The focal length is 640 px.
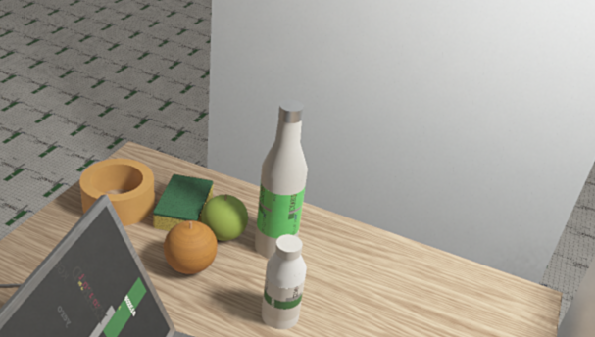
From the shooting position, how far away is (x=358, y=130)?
4.157 feet

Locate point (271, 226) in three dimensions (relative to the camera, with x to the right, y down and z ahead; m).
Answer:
(-0.036, 0.079, 0.865)

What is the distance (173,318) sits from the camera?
78.9 cm

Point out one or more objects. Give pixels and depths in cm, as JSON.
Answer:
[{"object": "sponge", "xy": [181, 201], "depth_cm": 93.1}, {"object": "bottle", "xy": [283, 284], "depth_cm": 75.1}]

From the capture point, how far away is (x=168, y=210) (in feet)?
2.988

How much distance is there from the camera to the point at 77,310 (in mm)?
609

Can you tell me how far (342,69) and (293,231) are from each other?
44.2 cm

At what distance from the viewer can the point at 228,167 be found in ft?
4.758

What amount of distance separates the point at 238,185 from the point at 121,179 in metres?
0.185

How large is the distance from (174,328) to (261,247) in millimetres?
185

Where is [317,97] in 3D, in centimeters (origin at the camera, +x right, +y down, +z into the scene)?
(3.8, -13.9, 126.7)

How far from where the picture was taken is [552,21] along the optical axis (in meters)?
1.029

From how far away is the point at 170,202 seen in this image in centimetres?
92.6

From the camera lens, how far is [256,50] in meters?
1.269
